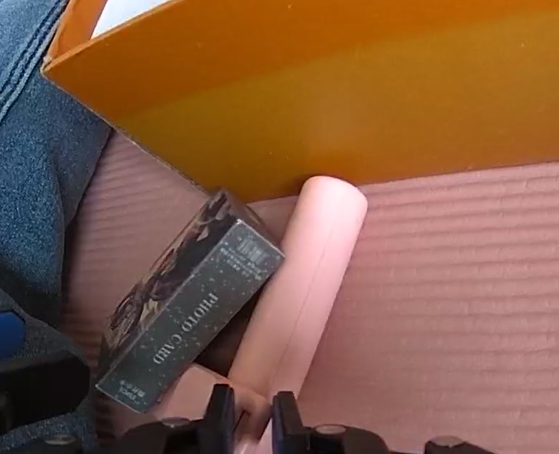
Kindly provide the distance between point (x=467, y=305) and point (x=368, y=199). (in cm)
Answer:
6.3
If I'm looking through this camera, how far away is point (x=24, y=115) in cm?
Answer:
25.4
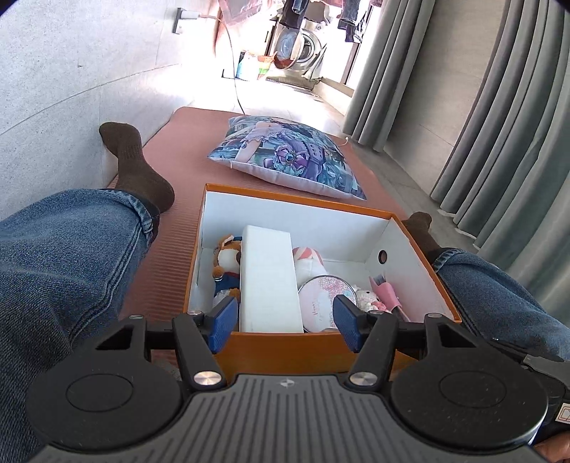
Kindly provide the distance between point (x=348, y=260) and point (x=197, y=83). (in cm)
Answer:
122.0
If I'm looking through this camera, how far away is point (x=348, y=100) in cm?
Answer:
173.8
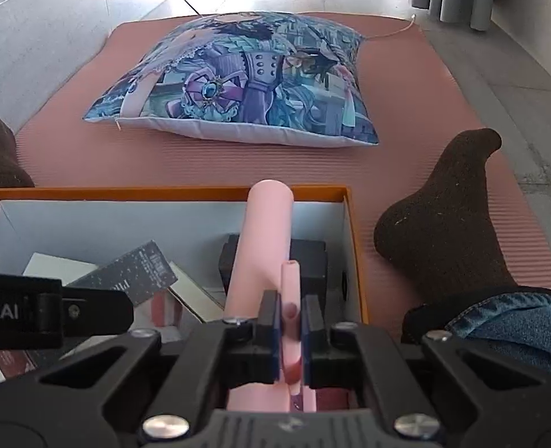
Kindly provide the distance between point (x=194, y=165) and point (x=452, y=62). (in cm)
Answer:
56.3
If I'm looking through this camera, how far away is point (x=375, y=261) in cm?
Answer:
39.3
